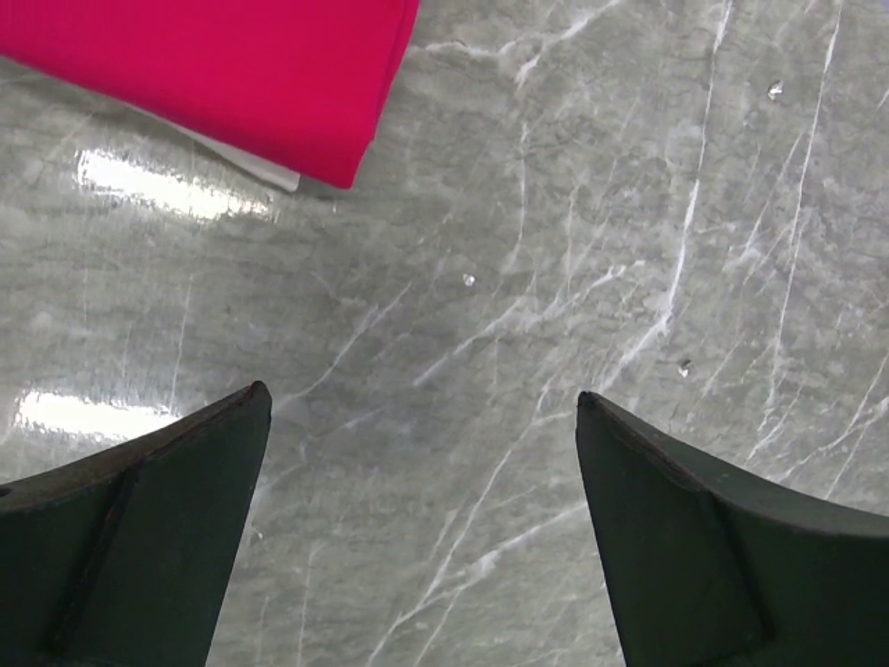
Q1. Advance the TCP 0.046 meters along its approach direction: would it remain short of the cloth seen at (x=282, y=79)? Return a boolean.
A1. true

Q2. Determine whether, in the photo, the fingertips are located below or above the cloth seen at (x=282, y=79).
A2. below

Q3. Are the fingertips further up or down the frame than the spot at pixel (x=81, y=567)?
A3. up

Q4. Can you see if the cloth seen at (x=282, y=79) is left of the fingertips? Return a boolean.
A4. true

